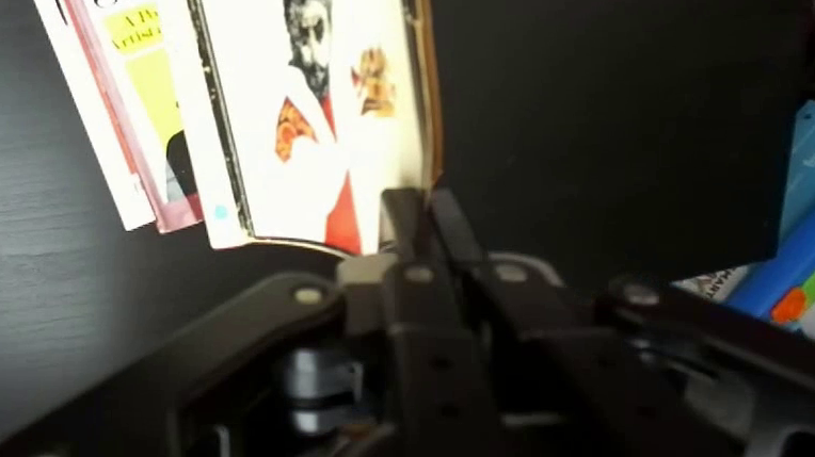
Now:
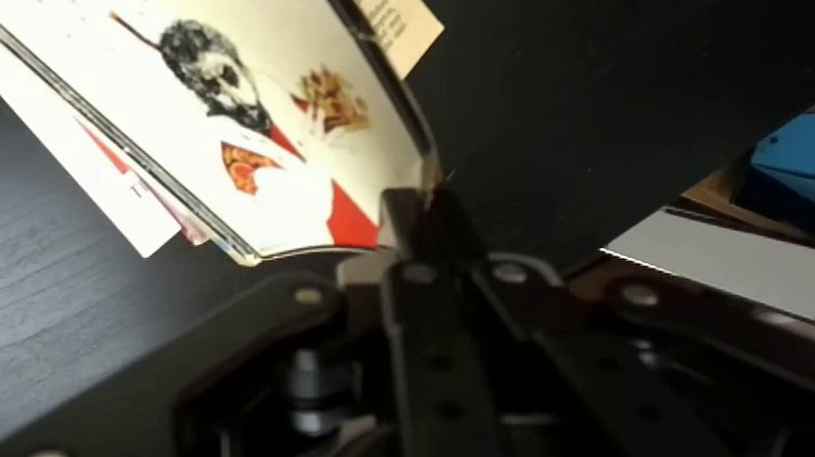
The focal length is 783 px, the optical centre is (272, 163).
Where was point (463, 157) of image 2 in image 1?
hidden
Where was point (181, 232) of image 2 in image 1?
[154, 222]
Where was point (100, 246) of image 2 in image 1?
[101, 214]
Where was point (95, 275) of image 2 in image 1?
[92, 230]
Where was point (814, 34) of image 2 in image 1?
[648, 239]
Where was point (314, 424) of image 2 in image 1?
moved
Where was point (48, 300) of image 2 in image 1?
[58, 236]
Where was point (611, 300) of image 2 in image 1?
on the gripper
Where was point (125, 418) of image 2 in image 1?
on the gripper
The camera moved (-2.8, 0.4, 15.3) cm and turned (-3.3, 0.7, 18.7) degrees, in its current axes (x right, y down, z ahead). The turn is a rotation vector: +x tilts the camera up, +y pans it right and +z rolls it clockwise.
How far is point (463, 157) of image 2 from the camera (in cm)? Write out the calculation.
Match in image 1: hidden, so can't triangulate
Depth ≈ 34.7 cm
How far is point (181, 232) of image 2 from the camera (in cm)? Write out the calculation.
Match in image 1: (154, 222)
Lens distortion: small
Corrected for the turn = (154, 222) rotated by (3.3, -0.7, -18.7) degrees = (163, 214)
Parallax in x = 163 − 181 = -18 px
Pixels from centre = 163 − 272 = -109 px
Depth = (focal length × move right − pixels from centre × move ahead) ÷ parallax = (783 × (-2.8) − (-109) × 15.3) ÷ (-18) = (-2192.4 − (-1667.7)) ÷ (-18) = -524.7 ÷ (-18) = 29.2 cm
